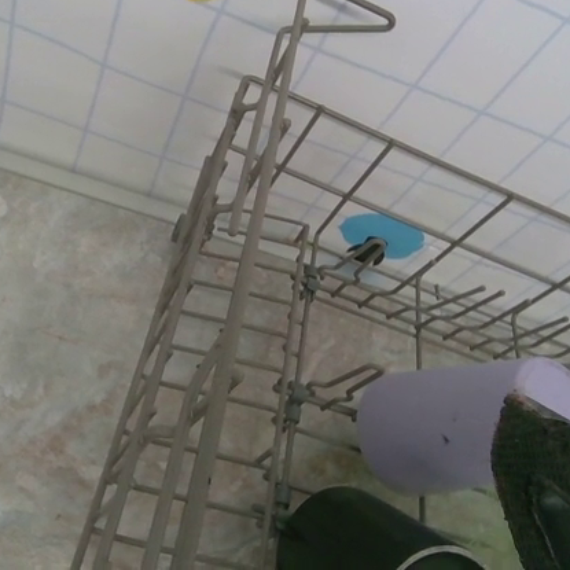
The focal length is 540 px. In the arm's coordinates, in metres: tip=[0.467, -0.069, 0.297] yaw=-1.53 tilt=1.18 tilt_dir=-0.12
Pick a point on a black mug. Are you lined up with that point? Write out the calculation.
Black mug: pixel (363, 536)
Spot straight below the gripper: below the image
Offset right in the image ~ 0.141 m
Offset up in the image ~ 0.019 m
Image right, in the arm's axes = (cos(yaw), sin(yaw)) = (cos(-1.53), sin(-1.53)) = (0.041, -0.999)
Image up, in the arm's axes = (-sin(yaw), cos(yaw)) = (0.999, 0.041)
Move = offset right * image right + offset up * image up = 0.141 * (0.041, -0.999) + 0.019 * (0.999, 0.041) = (0.025, -0.140) m
Goal = tip + move = (0.467, -0.069) + (0.025, -0.140) = (0.492, -0.209) m
Distance to move = sqrt(0.025**2 + (-0.140)**2) = 0.142 m
Lined up (within 0.02 m)? 0.142 >= 0.02, so no
